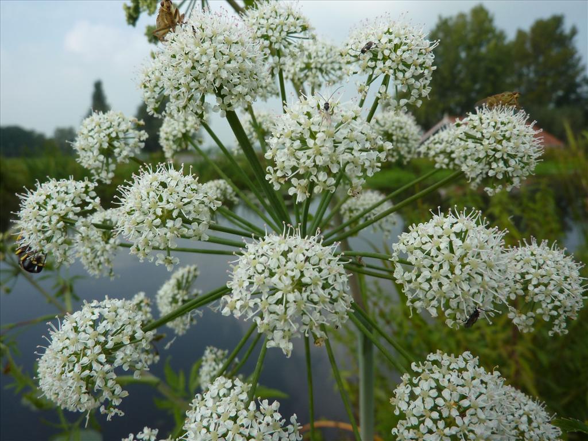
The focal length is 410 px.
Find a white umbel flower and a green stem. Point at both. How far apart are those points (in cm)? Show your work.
White umbel flower: pixel (205, 66), depth ≈ 6.8 cm
Green stem: pixel (395, 207), depth ≈ 7.2 cm
Gap in the image plane ≈ 4.0 cm
Depth gap = 7.2 - 6.8 = 0.4 cm
Total distance = √(gap in the image plane² + depth gap²) = √(4.0² + 0.4²) = 4.0 cm
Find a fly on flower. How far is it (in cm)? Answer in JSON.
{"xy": [501, 100], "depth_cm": 8.3}
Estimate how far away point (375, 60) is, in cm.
7.8
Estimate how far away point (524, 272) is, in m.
0.07
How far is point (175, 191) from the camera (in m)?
0.07
